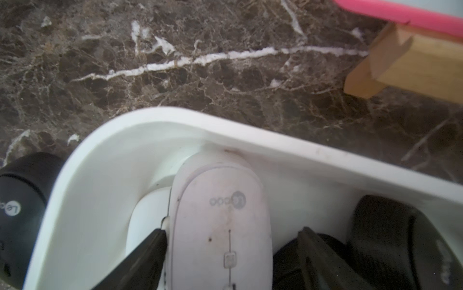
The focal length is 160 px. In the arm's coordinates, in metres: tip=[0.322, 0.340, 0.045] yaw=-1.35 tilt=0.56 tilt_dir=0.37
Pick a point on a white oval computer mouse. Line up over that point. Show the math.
White oval computer mouse: at (220, 213)
Spot straight below the gripper: (230, 238)
Error right in the image ≈ -0.003 m
Error up in the image ≈ 0.018 m
Image right, in the arm's axes = (cos(yaw), sin(yaw)) = (cos(-1.35), sin(-1.35)) = (0.219, -0.976)
Image up, in the arm's axes = (-sin(yaw), cos(yaw)) = (0.976, 0.219)
Move = error right × image right + error up × image up = -0.003 × (0.219, -0.976) + 0.018 × (0.976, 0.219) = (0.017, 0.007) m
New position = tip + move = (0.322, 0.340) + (0.017, 0.007) = (0.339, 0.347) m
Length of the move = √(0.017² + 0.007²) = 0.018 m
Lined up before the move (within 0.02 m)? 0.018 < 0.02, so yes
